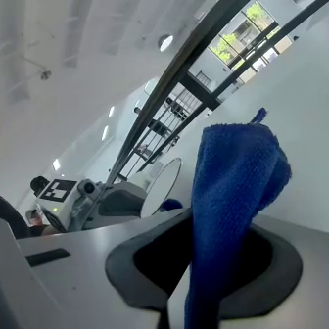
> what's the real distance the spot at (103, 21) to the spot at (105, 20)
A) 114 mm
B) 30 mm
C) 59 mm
C)
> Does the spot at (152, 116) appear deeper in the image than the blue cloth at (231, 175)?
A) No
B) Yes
B)
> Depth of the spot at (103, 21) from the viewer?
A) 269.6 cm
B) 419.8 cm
A)
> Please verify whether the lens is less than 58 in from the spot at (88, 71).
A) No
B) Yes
A)
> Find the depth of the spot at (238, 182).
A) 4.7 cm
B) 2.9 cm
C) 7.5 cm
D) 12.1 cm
C)
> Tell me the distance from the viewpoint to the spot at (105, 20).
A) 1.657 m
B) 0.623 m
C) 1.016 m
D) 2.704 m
D)
